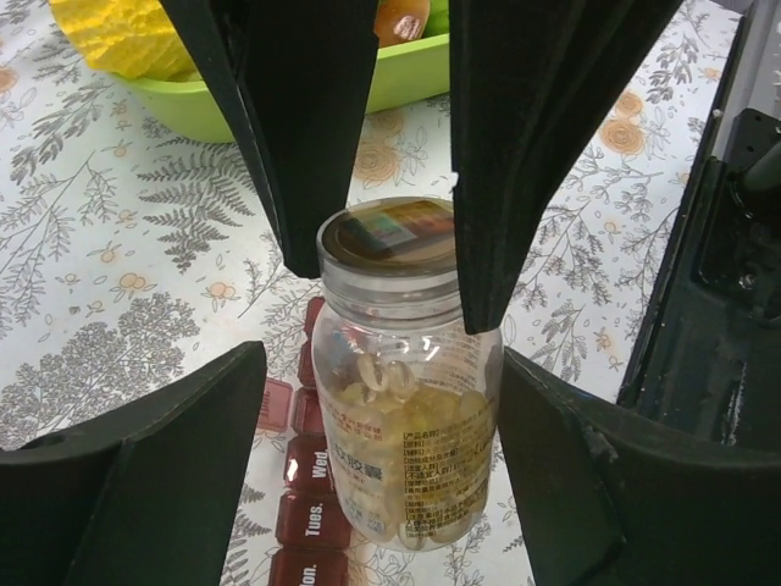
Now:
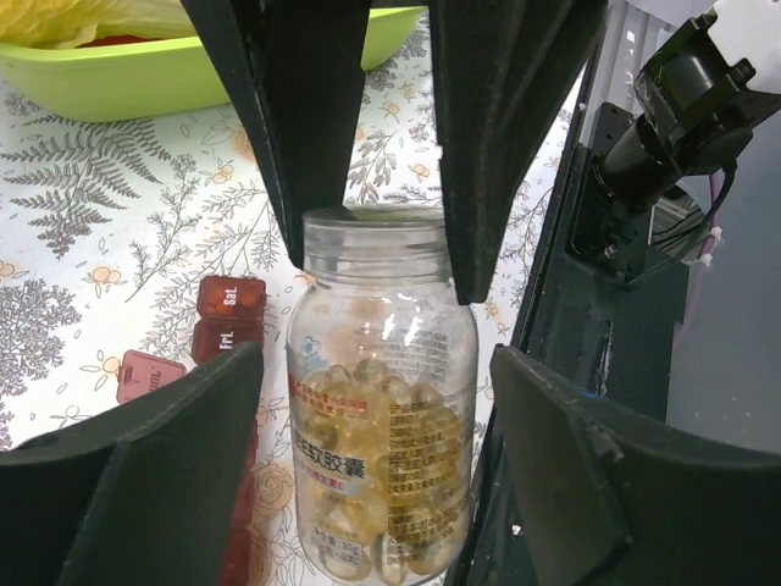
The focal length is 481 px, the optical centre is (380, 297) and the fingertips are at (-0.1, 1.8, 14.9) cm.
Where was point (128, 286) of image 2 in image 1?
[241, 302]
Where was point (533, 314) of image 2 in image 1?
[651, 348]
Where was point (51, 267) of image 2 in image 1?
[175, 282]
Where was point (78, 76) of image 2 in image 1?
[205, 104]
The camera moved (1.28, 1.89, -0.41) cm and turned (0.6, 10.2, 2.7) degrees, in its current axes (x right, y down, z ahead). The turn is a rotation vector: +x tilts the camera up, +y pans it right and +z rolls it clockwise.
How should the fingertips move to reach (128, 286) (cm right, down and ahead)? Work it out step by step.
Same point in image 1: (241, 302)
Lens distortion: small
Corrected for the turn = (241, 302) rotated by (-0.6, -10.2, -2.7) degrees = (143, 317)
Disparity in y = 317 - 286 = 31 px
Pixels from centre = 317 - 297 = 20 px
Depth = (focal length * move down - pixels from centre * move ahead) / disparity = (481 * 1.89 - 20 * (-0.41)) / 31 = (909.09 - (-8.2)) / 31 = 917.29 / 31 = 29.6 cm
Right of the camera ≈ -15.7 cm
Down from the camera ≈ -0.7 cm
Offset = (right, down, depth) - fingertips = (-15.7, -0.7, 29.6) - (-0.1, 1.8, 14.9) = (-15.6, -2.5, 14.7) cm
If I closed now, would that point be between the fingertips? no
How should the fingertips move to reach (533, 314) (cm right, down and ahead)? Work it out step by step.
Same point in image 1: (651, 348)
Lens distortion: small
Corrected for the turn = (651, 348) rotated by (-0.6, -10.2, -2.7) degrees = (550, 339)
Disparity in y = 339 - 314 = 25 px
Pixels from centre = 339 - 297 = 42 px
Depth = (focal length * move down - pixels from centre * move ahead) / disparity = (481 * 1.89 - 42 * (-0.41)) / 25 = (909.09 - (-17.22)) / 25 = 926.31 / 25 = 37.1 cm
Right of the camera = (x - centre x) * depth / focal length = (533 - 380) * 37.1 / 481 = 11.8 cm
Down from the camera = (y - centre y) * depth / focal length = (314 - 297) * 37.1 / 481 = 1.3 cm
Offset = (right, down, depth) - fingertips = (11.8, 1.3, 37.1) - (-0.1, 1.8, 14.9) = (11.9, -0.5, 22.2) cm
If I closed now, would that point be between the fingertips? no
